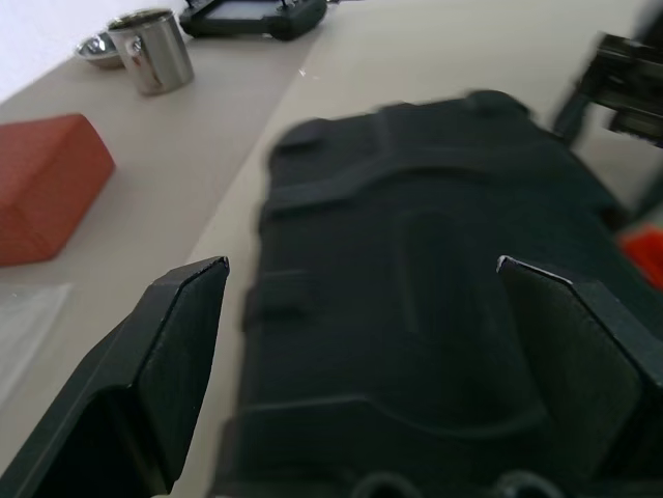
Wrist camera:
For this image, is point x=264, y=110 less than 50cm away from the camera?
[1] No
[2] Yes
[2] Yes
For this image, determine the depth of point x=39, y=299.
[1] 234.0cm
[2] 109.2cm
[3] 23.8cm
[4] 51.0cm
[3] 23.8cm
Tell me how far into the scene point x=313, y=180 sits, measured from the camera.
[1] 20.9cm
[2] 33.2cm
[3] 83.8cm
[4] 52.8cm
[1] 20.9cm
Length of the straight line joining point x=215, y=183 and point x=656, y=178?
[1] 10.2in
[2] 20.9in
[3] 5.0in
[1] 10.2in
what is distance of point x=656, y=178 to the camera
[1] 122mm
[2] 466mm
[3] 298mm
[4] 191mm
[4] 191mm
